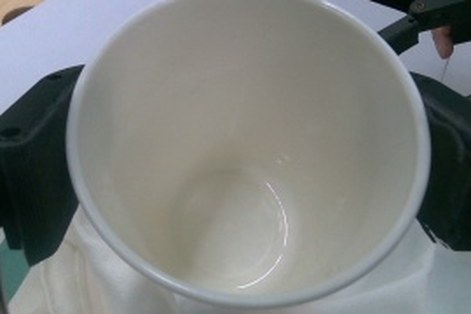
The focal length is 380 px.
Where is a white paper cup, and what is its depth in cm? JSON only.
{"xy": [250, 143], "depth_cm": 14.9}
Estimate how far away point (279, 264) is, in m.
0.129
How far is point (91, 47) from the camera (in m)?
0.363
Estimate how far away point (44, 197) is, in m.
0.079
